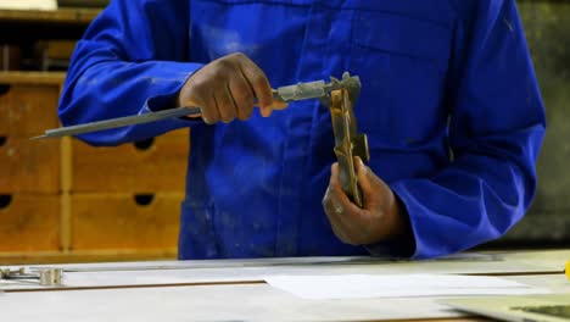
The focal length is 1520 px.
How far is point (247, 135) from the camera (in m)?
1.924
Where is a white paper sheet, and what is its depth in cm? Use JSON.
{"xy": [396, 287], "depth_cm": 151.0}
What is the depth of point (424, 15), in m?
1.953
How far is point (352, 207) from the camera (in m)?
1.748
